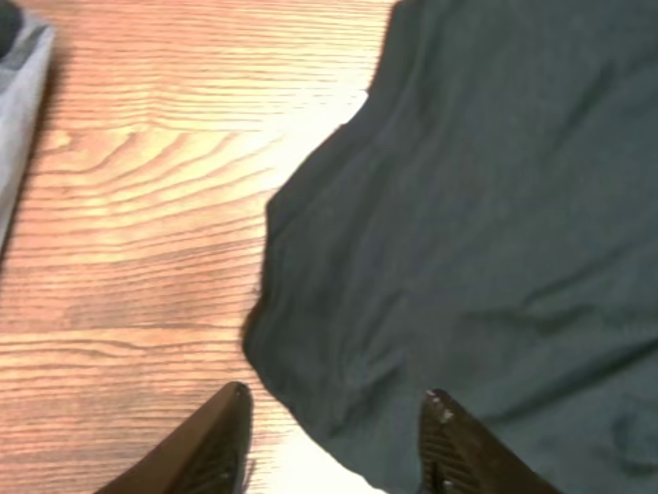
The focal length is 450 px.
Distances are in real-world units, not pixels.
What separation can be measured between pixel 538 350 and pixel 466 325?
0.057m

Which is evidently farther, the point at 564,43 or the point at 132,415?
the point at 564,43

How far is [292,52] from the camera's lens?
29.5cm

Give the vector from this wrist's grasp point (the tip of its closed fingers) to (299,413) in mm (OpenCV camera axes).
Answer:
(-20, 74, 193)

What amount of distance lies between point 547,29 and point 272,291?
0.273 metres

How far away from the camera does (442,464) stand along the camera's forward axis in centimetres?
7.8

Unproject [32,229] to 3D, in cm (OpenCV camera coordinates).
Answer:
(-18.0, -1.0, 27.2)

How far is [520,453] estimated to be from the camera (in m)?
0.308

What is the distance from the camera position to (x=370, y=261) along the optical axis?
29.8 cm

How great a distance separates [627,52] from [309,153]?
0.835 feet

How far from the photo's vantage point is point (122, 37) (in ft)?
0.924

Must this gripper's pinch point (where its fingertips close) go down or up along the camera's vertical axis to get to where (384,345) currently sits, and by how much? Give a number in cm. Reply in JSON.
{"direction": "down", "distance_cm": 3.2}

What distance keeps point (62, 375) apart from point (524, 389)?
11.91 inches

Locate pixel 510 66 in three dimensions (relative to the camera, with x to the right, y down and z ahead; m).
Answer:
(0.130, -0.129, 0.315)

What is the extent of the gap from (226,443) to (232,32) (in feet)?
0.915

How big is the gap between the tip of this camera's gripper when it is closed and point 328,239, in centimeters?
20.3

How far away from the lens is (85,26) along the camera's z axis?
0.917 feet

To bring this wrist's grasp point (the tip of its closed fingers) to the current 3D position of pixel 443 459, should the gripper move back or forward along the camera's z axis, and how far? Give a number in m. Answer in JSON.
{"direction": "back", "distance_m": 0.019}

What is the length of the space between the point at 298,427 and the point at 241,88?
0.730 feet

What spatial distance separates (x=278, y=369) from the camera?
288 mm

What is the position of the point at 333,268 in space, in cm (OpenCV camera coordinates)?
(0.3, 1.4, 29.4)

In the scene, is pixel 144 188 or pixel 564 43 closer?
pixel 144 188

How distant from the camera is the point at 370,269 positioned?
0.976 ft

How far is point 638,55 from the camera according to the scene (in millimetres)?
328
